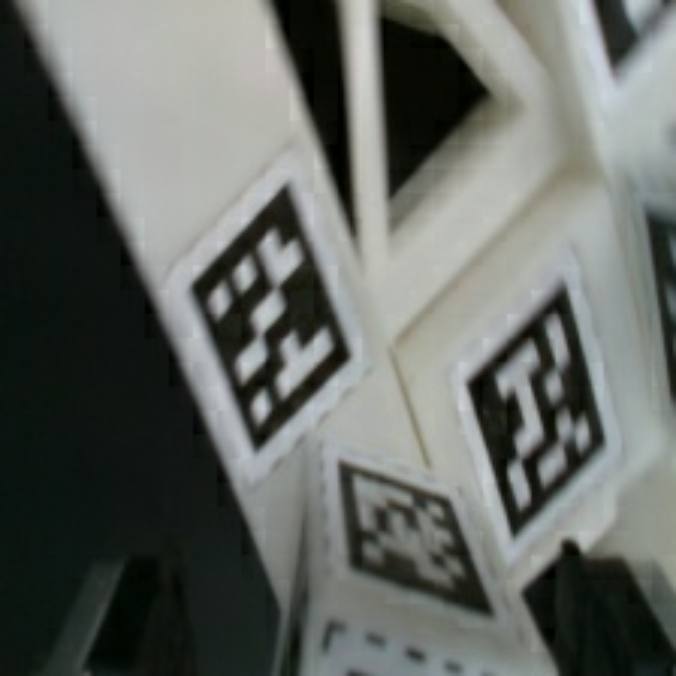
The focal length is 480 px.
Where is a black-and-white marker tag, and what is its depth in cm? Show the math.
Position in the image: (270, 333)
Edges: (186, 348), (345, 289)
Span in pixels = √((345 − 186)² + (348 − 289)²) = 170 px
Actual span ≈ 2.7 cm
Depth = focal length × actual span / span in pixels = 480 × 2.7 / 170 = 7.6 cm
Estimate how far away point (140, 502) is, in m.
0.183
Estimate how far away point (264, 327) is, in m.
0.081
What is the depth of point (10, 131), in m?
0.164
